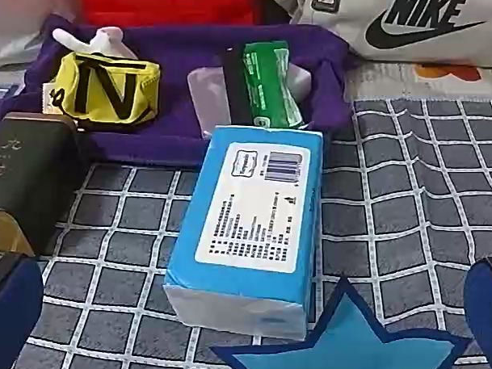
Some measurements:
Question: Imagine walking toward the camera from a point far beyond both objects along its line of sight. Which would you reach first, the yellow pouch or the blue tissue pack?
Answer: the yellow pouch

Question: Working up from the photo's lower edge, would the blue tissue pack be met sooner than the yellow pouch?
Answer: yes

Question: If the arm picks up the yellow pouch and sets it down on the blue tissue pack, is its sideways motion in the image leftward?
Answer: no

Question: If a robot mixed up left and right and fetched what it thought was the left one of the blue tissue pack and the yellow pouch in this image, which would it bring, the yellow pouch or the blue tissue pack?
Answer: the blue tissue pack

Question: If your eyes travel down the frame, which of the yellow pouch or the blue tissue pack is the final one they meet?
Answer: the blue tissue pack

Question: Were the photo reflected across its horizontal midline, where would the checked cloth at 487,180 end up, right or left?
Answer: right

